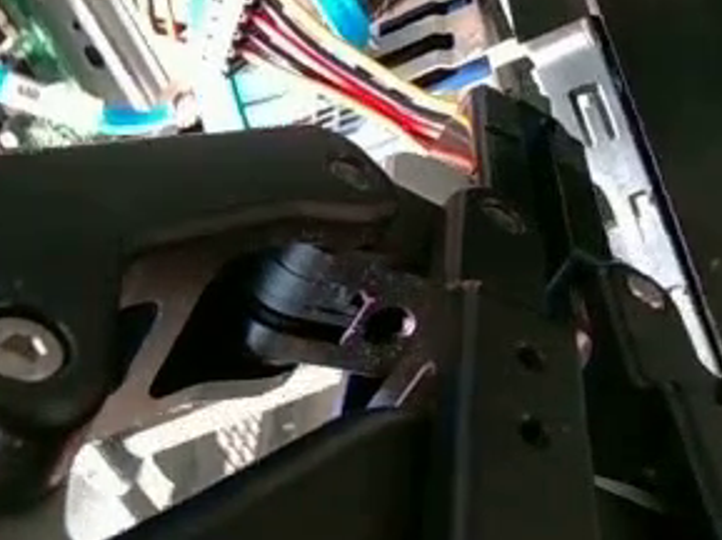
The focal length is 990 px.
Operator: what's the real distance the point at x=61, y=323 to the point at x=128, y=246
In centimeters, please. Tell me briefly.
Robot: The distance from the point at x=61, y=323 to the point at x=128, y=246 is 1.3 cm.
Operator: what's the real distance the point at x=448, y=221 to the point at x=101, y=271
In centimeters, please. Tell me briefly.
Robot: The distance from the point at x=448, y=221 to the point at x=101, y=271 is 4.9 cm.
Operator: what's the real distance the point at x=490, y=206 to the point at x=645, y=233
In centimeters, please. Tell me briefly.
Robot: The distance from the point at x=490, y=206 to the point at x=645, y=233 is 6.6 cm.
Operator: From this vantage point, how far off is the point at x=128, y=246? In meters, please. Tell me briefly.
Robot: Along the camera's viewing axis, the point at x=128, y=246 is 0.090 m out.
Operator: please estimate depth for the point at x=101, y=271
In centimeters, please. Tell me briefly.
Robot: Along the camera's viewing axis, the point at x=101, y=271 is 8.5 cm out.
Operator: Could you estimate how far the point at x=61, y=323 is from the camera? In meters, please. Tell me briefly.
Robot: In camera coordinates, the point at x=61, y=323 has a depth of 0.079 m.
